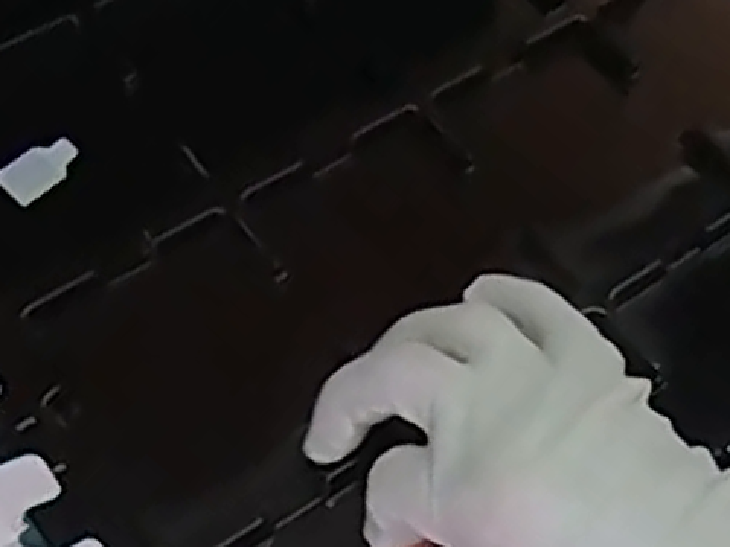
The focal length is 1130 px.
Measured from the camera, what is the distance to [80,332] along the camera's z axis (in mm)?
383

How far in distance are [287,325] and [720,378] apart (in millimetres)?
170

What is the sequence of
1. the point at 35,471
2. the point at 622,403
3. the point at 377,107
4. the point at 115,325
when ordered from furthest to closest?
the point at 377,107 → the point at 115,325 → the point at 622,403 → the point at 35,471

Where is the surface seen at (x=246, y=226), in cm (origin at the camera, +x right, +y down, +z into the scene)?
(-4.1, -1.6, 39.9)

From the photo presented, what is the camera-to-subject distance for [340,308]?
38.9 centimetres

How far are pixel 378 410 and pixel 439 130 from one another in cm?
13.1

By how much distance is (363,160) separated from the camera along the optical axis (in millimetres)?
415

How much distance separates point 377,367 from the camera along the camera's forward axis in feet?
1.086

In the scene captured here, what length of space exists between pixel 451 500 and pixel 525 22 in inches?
9.22

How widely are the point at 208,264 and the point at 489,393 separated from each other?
0.405 ft

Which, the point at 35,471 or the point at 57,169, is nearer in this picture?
the point at 35,471

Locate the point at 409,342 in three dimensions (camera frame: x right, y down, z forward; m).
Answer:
(0.013, 0.020, 0.331)

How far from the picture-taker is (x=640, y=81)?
1.450 ft

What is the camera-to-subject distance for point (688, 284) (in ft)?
1.411

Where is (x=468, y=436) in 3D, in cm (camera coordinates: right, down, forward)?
(2.8, 4.3, 29.9)

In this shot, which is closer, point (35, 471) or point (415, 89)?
point (35, 471)

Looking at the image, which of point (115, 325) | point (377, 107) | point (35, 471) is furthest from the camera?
point (377, 107)

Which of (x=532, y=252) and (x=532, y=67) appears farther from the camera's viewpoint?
(x=532, y=67)

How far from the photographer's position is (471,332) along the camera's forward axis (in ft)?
1.096

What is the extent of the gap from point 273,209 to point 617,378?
0.459ft

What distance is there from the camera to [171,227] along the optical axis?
0.398m

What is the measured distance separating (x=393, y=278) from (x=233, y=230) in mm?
57

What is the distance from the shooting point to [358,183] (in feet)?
1.345
